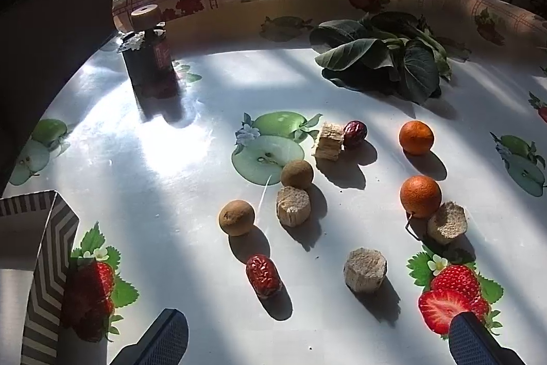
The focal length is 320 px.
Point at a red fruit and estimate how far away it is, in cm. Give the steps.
Location: (262, 274)
Endpoints: (253, 255), (272, 295)
Apparent size = √((272 − 253)² + (295 − 255)²) = 44 px
Actual size ≈ 2.8 cm
Distance from the camera = focal length × actual size ÷ apparent size = 320 × 2.8 ÷ 44 = 20.4 cm
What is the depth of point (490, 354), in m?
0.08
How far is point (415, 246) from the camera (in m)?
0.23
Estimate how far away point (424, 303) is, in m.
0.20
